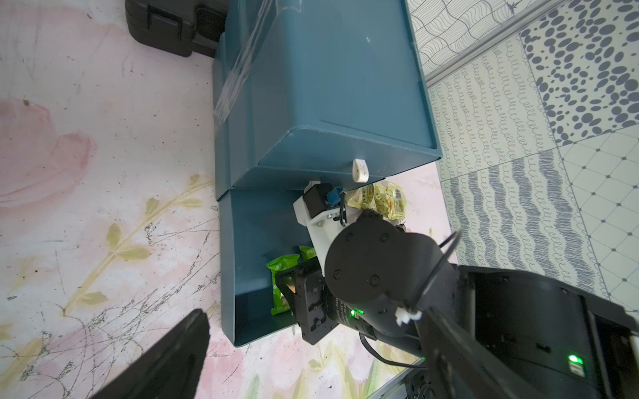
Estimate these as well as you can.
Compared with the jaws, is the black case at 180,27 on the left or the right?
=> Left
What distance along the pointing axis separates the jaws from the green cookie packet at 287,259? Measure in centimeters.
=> 19.8 centimeters
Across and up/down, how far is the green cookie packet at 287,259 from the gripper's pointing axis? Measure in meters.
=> Left by 0.042 meters / down by 0.147 meters
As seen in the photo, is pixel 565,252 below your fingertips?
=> No
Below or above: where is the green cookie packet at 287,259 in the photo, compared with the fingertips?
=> Above
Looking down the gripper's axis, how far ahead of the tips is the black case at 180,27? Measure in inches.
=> 11.2 inches
